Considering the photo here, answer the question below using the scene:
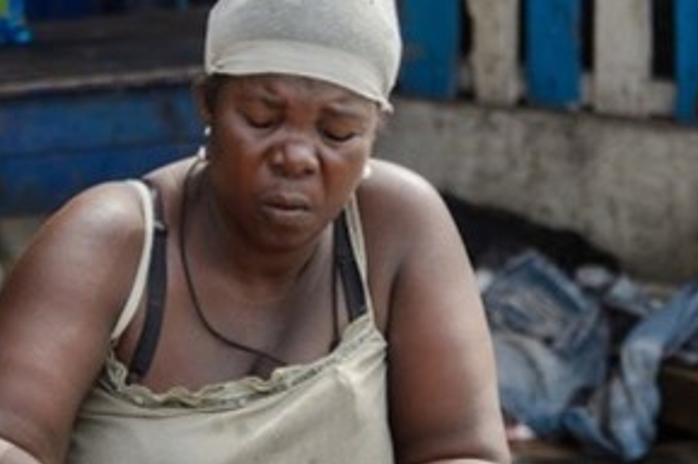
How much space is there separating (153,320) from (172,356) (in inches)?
2.2

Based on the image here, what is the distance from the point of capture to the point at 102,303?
13.7 ft

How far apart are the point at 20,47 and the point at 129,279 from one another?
10.6ft

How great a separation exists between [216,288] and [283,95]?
362 millimetres

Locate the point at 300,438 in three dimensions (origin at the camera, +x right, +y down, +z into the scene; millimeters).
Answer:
(-66, 281, 4223)

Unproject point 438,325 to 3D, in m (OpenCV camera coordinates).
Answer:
(0.12, 0.13, 4.33)

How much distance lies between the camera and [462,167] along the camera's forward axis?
7.95 meters

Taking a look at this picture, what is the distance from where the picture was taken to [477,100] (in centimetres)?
793

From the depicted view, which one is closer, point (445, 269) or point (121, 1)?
point (445, 269)

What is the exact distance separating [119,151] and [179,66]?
0.79 feet

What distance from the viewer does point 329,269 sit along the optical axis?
14.4 feet

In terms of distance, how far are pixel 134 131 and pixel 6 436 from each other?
310 cm

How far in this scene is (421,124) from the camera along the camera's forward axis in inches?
315

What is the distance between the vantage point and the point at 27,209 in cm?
697

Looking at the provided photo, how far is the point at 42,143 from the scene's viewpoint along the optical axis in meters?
6.95

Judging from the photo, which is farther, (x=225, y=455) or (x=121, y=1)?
(x=121, y=1)

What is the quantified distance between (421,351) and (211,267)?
0.32 metres

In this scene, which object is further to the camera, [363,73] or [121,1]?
[121,1]

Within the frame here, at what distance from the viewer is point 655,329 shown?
7249 millimetres

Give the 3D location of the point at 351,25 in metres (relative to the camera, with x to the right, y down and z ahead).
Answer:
(0.00, -0.27, 4.09)

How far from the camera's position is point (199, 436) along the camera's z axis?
4186 mm
